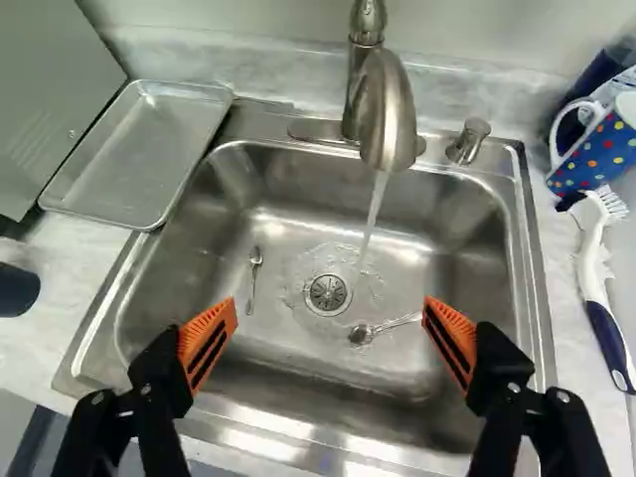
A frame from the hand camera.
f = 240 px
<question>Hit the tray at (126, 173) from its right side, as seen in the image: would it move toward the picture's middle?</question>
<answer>no</answer>
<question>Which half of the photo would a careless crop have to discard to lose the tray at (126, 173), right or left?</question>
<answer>left</answer>
